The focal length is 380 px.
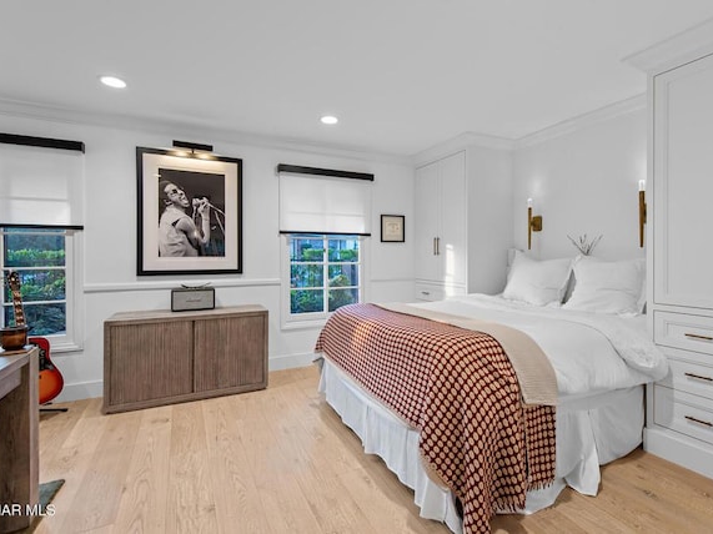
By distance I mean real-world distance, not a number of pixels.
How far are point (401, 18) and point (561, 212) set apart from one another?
253 centimetres

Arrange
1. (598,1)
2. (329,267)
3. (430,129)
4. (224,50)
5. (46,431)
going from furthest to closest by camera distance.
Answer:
(329,267), (430,129), (46,431), (224,50), (598,1)

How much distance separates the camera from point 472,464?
62.1 inches

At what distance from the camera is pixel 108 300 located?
3503mm

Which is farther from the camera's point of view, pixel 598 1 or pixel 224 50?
pixel 224 50

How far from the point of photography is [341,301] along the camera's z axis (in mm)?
4588

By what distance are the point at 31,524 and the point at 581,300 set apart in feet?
11.4

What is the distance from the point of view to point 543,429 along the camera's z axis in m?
1.86

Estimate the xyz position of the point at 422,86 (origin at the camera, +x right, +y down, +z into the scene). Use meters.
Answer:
(0.49, -1.34, 2.84)

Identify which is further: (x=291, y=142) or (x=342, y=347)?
(x=291, y=142)

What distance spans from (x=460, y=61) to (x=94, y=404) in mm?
3865

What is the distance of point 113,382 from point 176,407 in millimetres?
517

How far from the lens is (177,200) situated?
371cm

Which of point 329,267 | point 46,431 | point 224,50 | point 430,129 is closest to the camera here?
point 224,50

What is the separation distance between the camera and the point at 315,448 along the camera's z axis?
2469mm

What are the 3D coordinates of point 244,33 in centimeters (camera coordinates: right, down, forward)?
(-63, -131, 217)

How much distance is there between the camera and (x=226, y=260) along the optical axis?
12.8 feet

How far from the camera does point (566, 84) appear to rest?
9.12 feet

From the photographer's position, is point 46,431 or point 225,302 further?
point 225,302

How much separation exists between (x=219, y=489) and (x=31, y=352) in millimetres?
1129

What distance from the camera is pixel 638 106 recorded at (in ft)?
9.81

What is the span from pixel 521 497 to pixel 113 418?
2890 mm

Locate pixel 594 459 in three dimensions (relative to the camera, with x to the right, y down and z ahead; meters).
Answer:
(1.25, 1.01, 1.98)
